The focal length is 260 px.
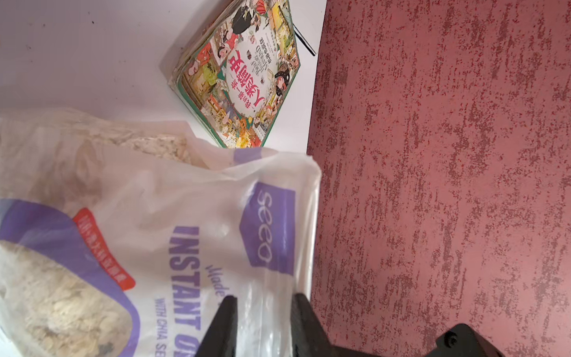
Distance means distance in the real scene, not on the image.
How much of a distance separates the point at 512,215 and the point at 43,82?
64.3 centimetres

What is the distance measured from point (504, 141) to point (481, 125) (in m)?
0.041

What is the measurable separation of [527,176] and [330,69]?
398mm

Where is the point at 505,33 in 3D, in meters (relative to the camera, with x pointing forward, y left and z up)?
(0.461, -0.369, 0.231)

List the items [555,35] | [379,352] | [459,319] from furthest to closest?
[379,352] → [459,319] → [555,35]

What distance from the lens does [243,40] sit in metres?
0.318

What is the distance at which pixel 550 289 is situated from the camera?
47.2 cm

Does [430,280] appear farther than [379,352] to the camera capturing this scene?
No

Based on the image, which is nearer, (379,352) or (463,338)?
(463,338)

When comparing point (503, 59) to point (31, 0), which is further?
point (503, 59)

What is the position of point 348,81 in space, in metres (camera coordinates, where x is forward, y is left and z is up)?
(0.590, -0.138, 0.204)

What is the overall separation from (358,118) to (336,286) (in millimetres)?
361

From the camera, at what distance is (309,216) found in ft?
0.340

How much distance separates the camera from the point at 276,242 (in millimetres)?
102

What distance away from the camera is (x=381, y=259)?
1.941ft

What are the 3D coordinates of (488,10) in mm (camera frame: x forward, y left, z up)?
(467, -349, 275)

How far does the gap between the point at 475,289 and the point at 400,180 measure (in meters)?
0.214

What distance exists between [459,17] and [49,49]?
1.990ft

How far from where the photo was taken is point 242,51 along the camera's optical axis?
32.3 centimetres

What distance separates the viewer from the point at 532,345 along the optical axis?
1.610 feet

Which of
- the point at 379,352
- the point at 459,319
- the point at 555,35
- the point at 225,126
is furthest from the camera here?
the point at 379,352

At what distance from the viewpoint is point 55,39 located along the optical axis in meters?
0.169

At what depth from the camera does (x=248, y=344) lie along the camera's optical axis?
0.106 metres
